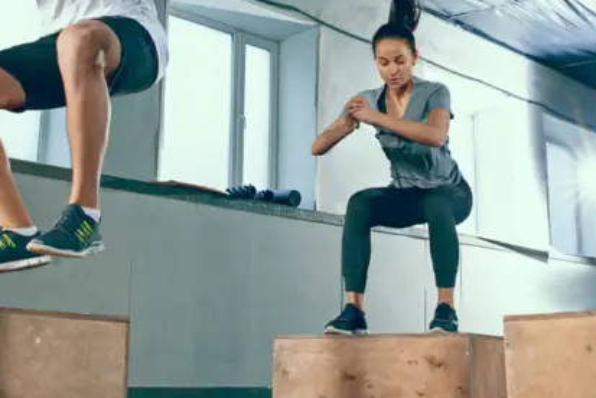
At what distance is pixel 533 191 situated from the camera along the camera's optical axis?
8253 millimetres

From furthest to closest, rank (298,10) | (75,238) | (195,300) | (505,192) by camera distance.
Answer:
(505,192) → (298,10) → (195,300) → (75,238)

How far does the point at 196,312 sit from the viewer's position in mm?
5305

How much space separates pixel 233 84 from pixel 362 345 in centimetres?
348

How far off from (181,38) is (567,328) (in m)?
4.54

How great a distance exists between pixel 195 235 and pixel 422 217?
209 centimetres

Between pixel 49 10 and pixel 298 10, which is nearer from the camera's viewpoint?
pixel 49 10

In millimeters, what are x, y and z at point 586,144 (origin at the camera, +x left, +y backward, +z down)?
(-2948, -9267, -555)

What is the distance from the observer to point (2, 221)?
2.00 meters

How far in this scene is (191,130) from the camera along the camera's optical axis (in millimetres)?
5965

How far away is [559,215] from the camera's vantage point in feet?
29.6

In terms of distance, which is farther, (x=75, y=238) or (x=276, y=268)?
(x=276, y=268)

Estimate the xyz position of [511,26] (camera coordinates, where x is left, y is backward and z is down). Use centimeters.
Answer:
(-182, -766, -147)

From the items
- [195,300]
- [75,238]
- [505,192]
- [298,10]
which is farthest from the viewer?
[505,192]

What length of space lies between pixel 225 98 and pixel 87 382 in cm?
420

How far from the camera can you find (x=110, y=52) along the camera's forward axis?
6.41 feet

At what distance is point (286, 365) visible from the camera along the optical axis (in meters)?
3.31

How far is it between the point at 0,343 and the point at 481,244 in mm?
5722

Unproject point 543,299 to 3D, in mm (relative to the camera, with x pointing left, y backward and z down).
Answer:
(-2136, -8050, 860)

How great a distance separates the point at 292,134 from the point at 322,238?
805 millimetres

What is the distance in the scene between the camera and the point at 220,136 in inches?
243

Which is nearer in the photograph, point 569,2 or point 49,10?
point 49,10

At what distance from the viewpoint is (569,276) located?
28.0 ft
